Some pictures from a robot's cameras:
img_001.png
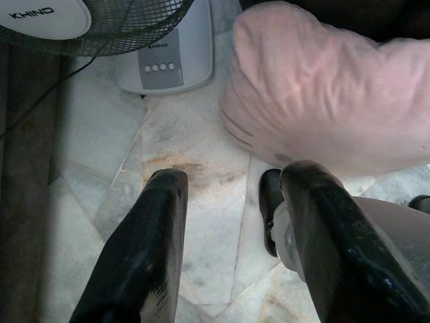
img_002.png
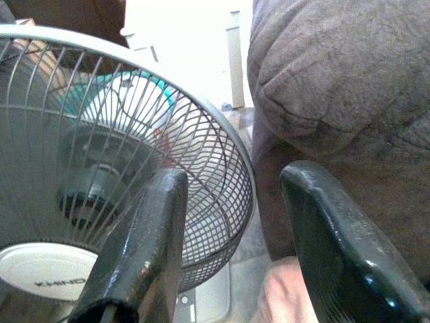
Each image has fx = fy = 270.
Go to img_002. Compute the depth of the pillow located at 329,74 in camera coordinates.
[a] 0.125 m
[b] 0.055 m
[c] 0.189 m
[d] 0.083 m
[a]
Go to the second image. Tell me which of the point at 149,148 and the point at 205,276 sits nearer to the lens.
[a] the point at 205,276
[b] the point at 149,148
[b]
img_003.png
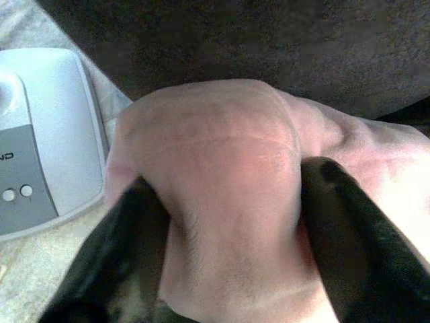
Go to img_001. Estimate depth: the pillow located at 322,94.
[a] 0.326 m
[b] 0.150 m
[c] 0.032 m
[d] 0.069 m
[a]
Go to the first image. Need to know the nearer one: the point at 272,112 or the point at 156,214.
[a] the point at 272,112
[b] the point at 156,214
[b]
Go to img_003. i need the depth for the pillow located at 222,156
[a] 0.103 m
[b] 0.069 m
[b]
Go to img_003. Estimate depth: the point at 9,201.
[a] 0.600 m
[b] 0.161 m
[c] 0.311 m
[c]
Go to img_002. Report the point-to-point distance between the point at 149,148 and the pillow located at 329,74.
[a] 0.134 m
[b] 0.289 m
[a]
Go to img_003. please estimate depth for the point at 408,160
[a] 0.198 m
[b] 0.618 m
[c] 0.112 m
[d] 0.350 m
[c]
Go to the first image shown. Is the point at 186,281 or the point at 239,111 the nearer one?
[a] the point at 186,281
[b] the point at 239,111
[b]
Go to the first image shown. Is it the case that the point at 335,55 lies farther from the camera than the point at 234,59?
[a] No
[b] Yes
[a]
